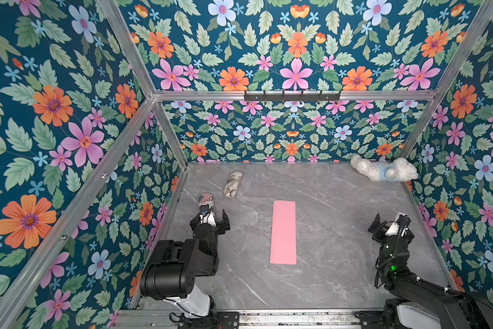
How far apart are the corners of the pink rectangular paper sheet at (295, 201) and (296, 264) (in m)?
0.290
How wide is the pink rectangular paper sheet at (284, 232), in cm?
10.7
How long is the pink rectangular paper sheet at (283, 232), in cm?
29.0
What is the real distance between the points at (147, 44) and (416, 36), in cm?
96.4
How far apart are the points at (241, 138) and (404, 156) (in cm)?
85.9
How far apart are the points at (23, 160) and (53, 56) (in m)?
0.275
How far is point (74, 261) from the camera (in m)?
0.624
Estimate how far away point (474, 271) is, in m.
0.795
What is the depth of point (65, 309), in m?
0.596
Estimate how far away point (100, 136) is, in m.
0.711
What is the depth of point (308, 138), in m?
1.139
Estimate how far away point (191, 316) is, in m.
0.622
